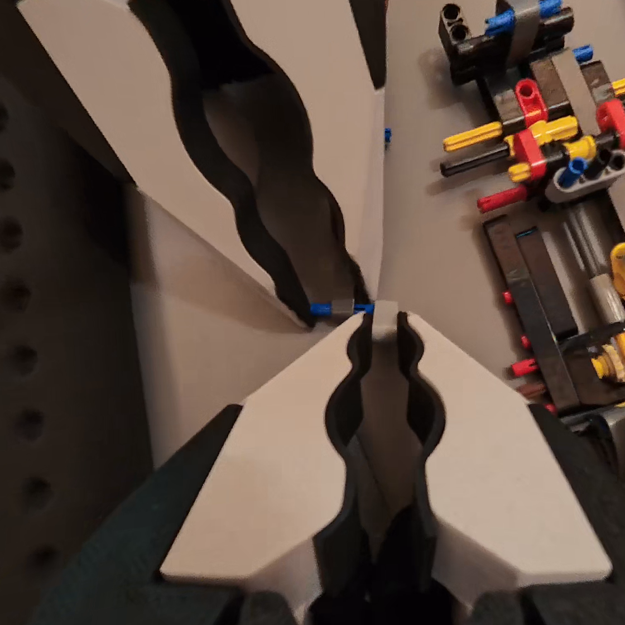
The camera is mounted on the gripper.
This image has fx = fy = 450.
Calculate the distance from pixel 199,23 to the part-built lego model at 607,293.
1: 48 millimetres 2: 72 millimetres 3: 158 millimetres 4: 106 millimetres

3

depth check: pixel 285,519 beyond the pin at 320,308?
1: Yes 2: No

2

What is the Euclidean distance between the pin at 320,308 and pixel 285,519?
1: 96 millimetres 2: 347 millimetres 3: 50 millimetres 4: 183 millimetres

1

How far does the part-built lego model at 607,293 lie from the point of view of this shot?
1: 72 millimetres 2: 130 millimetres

2

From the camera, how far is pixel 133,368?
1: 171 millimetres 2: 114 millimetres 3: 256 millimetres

1

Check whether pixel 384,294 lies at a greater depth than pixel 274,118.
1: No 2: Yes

1

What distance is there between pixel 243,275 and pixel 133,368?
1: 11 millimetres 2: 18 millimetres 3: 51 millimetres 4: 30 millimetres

3

